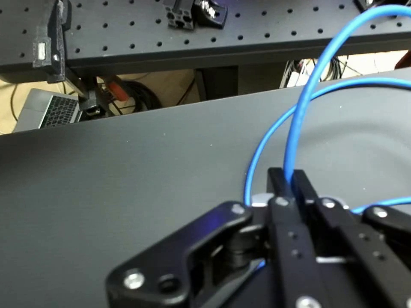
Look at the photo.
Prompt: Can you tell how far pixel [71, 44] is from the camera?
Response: 0.382m.

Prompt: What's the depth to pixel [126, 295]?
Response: 0.081m.

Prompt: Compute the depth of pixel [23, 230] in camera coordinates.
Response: 0.329m.

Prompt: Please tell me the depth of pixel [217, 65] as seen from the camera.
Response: 0.387m.

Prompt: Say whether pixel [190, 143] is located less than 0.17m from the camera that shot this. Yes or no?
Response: No.

